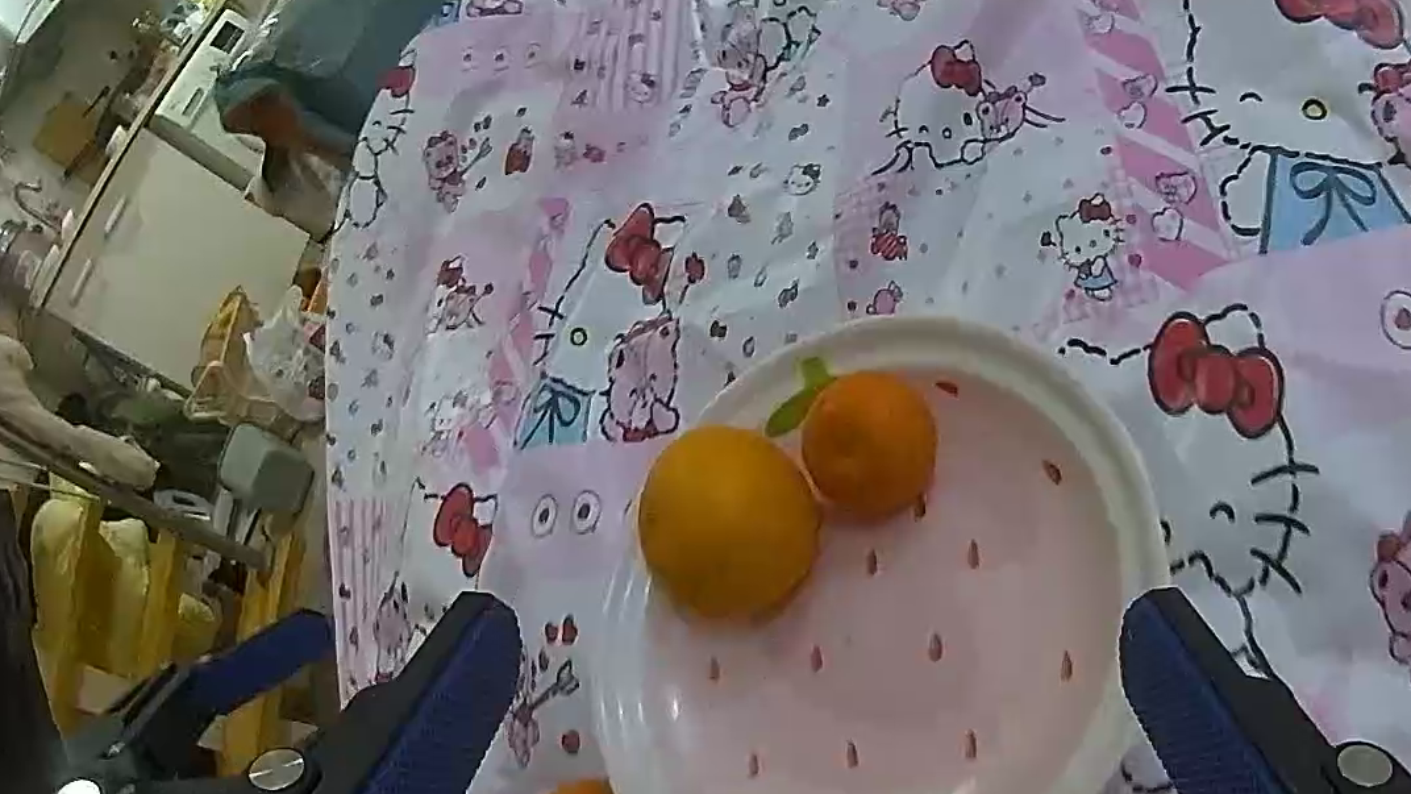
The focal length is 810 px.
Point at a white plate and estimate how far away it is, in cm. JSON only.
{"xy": [919, 686], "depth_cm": 23.5}
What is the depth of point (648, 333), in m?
0.353
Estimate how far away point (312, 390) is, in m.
1.731
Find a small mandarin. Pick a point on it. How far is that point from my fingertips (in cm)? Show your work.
Where the fingertips would meet: at (826, 603), depth ≈ 12.9 cm
Small mandarin: at (865, 444), depth ≈ 25.1 cm
Forward = object depth − fingertip depth = 25.1 − 12.9 = 12.2 cm
Right of the fingertips ≈ 1.3 cm
Down from the fingertips ≈ -1.7 cm
Total distance = √(forward² + right² + down²) = √(12.2² + 1.3² + (-1.7)²) = 12.4 cm
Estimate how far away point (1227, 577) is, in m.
0.190
